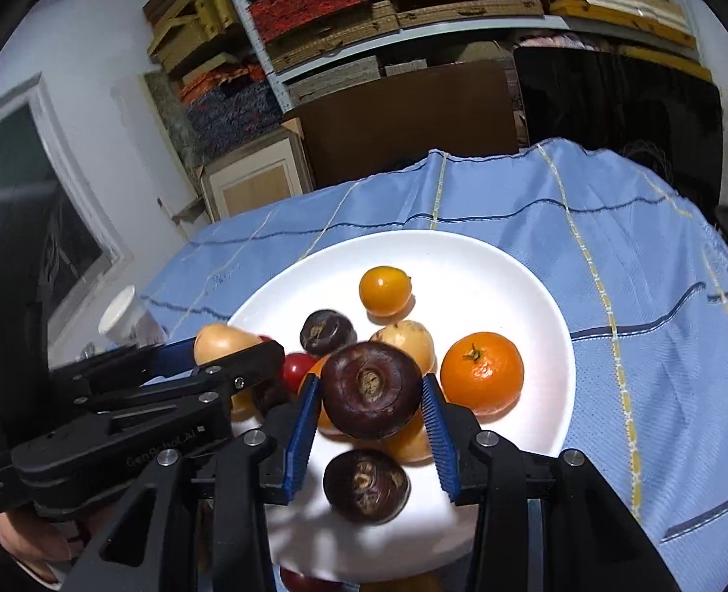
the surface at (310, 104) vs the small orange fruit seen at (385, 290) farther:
surface at (310, 104)
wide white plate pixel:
(506, 276)
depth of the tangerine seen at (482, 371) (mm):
132
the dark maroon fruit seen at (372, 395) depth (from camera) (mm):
110
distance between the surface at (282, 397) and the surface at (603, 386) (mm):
198
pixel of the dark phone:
Not in frame
